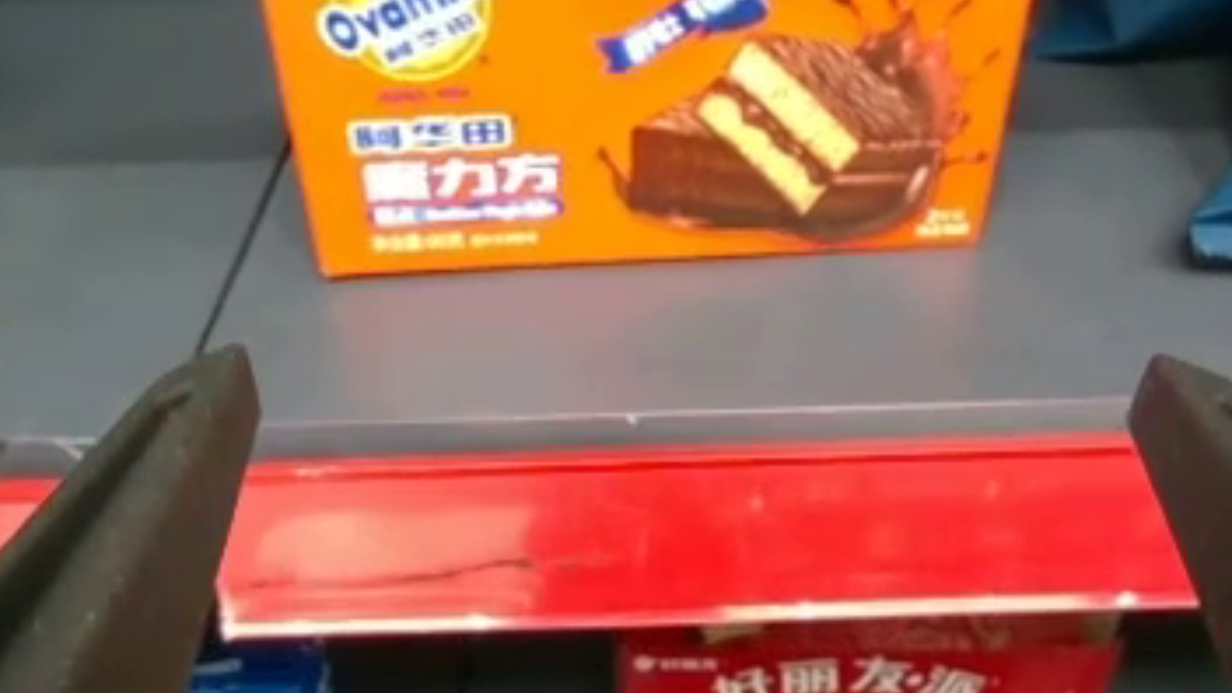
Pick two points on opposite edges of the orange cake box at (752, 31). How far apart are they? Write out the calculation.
Physical span ≈ 17.8 cm
Edges: (274, 52), (1026, 20)
Span in the image = √((1026 − 274)² + (52 − 20)²) = 753 px
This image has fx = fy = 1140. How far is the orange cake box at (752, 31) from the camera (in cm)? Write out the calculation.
Depth = focal length × physical span / span in the image = 1140 × 17.8 / 753 = 26.9 cm
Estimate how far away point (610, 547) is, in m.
0.265
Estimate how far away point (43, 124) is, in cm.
39.3
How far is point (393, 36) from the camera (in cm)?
26.6
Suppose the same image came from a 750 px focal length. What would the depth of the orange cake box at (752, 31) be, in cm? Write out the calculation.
Depth = focal length × physical span / span in the image = 750 × 17.8 / 753 = 17.7 cm
